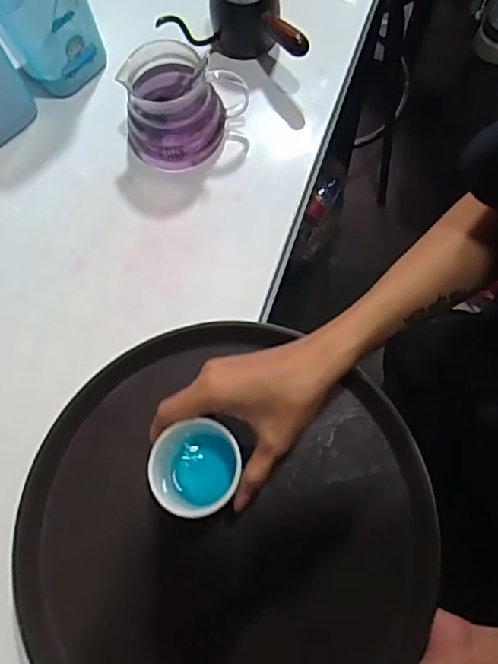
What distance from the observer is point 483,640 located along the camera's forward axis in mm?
436

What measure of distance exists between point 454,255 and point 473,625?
0.281 m

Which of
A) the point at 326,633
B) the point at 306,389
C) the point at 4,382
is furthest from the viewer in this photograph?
the point at 4,382

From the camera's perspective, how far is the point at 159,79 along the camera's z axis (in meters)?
0.549

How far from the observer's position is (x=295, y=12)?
762mm

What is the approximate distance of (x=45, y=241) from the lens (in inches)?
22.02

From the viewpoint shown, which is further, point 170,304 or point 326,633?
point 170,304

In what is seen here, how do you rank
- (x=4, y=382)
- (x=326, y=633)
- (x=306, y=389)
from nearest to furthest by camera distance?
1. (x=306, y=389)
2. (x=326, y=633)
3. (x=4, y=382)

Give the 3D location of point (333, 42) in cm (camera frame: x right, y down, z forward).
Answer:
(13.3, -45.4, 80.7)

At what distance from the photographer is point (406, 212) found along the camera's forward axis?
148.6 centimetres

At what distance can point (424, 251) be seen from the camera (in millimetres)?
421

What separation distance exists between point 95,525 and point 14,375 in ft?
0.534

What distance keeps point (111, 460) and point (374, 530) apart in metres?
0.237

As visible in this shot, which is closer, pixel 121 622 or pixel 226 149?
pixel 121 622

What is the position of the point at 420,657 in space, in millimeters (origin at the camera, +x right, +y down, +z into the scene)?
(130, 237, 443)

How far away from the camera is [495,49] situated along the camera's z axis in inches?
28.93

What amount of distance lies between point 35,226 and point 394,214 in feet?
3.703

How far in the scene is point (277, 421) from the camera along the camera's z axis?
1.301 ft

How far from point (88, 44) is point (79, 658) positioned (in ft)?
1.834

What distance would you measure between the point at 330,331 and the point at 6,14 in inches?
16.51

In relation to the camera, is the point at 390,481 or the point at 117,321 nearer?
the point at 390,481

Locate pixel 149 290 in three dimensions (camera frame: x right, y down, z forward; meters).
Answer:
(-0.098, -0.046, 0.560)

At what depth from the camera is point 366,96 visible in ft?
4.245
